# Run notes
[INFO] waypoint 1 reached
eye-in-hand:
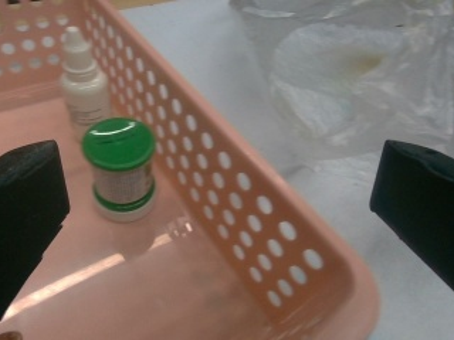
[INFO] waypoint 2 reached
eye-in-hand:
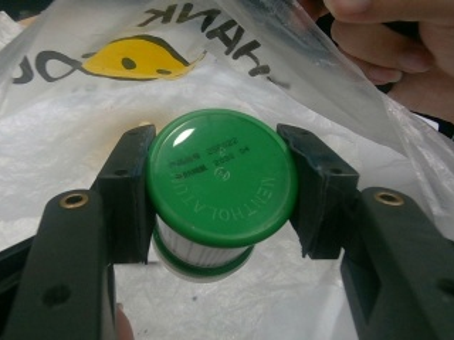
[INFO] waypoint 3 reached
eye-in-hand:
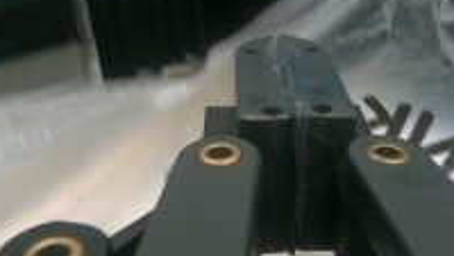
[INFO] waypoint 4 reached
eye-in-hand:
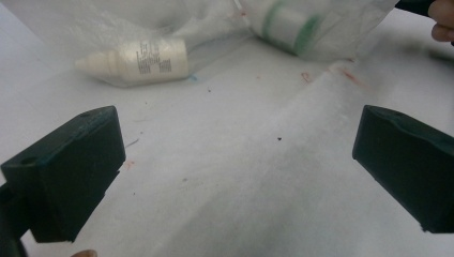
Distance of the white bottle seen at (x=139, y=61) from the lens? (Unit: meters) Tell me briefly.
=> About 0.179 metres.
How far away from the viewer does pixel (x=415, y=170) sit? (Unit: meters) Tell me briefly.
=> Estimated at 0.064 metres.
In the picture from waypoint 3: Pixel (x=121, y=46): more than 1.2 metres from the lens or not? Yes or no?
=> yes
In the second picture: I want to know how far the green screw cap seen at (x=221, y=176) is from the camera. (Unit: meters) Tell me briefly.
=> Looks like 0.072 metres.
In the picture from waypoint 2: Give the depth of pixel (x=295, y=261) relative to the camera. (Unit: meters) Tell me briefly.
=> Depth: 0.229 metres.
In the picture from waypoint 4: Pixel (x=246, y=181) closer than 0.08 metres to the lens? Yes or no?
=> no
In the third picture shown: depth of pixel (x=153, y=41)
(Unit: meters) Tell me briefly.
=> Around 1.799 metres.
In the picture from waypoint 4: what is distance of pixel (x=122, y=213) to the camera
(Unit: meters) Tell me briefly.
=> It's 0.124 metres away.
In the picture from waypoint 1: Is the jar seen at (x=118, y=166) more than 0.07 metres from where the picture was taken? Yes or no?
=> yes
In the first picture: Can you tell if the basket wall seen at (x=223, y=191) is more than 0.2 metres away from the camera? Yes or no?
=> no
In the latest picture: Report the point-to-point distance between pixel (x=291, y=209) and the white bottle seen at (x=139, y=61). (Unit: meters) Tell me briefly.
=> About 0.151 metres, straight-line.
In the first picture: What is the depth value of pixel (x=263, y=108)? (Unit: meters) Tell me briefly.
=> Approximately 0.292 metres.
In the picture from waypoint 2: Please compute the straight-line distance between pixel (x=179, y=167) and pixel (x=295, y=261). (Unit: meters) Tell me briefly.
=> roughly 0.181 metres
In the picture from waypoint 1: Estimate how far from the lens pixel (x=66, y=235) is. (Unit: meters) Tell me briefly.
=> Around 0.180 metres.
